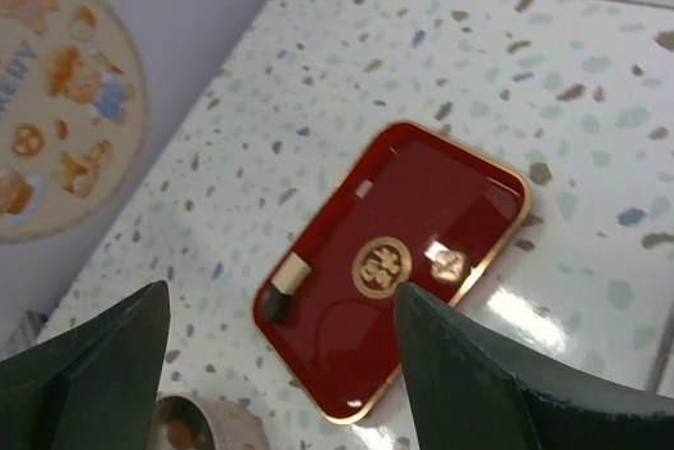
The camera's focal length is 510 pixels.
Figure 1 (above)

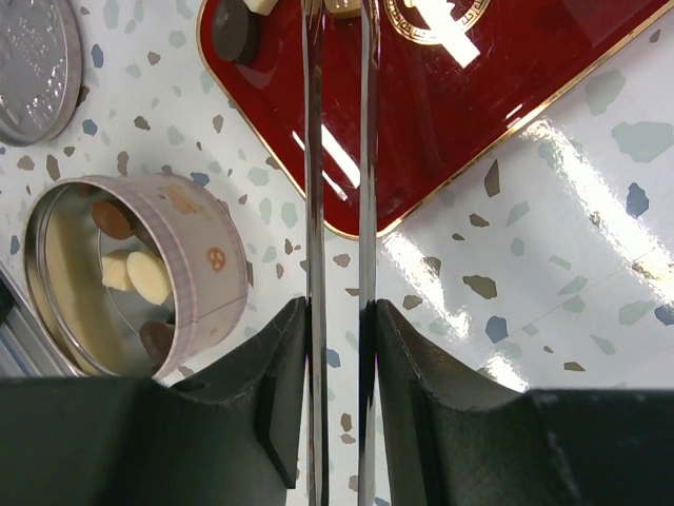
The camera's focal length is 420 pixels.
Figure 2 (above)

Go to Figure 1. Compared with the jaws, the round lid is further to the left in the image.
